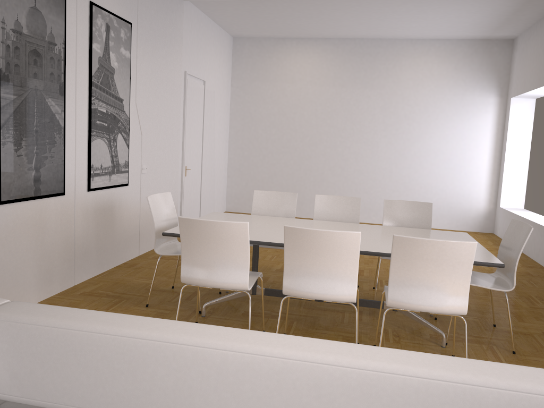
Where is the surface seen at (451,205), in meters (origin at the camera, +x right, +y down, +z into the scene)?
(3.38, 0.21, 8.84)

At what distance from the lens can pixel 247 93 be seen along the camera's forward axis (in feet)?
30.9

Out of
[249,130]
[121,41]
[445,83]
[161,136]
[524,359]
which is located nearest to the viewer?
[524,359]

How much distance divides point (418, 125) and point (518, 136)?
1702mm

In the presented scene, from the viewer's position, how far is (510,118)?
829 cm

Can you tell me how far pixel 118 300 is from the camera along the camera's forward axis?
13.4 feet

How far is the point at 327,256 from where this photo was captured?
2.92 meters

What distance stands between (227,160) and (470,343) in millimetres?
6739

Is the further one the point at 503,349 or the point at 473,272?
the point at 473,272

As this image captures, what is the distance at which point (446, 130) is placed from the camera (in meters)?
8.74

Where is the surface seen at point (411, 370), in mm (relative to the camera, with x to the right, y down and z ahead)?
(366, 461, 1231)

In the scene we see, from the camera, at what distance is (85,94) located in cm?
440

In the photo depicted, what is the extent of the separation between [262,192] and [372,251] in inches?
78.3

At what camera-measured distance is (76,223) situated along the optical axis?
4.41 m

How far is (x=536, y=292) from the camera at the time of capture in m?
5.03

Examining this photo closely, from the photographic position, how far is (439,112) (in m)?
8.73

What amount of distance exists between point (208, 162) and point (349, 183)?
276 cm

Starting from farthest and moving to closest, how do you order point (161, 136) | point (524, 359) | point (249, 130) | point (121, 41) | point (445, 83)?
point (249, 130)
point (445, 83)
point (161, 136)
point (121, 41)
point (524, 359)

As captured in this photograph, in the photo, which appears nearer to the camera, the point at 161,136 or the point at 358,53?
the point at 161,136

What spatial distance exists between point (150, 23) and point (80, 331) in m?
4.90

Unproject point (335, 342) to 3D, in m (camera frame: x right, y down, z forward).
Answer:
(0.19, 0.43, 1.37)

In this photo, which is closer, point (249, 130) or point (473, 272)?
point (473, 272)

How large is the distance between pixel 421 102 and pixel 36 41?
689 centimetres
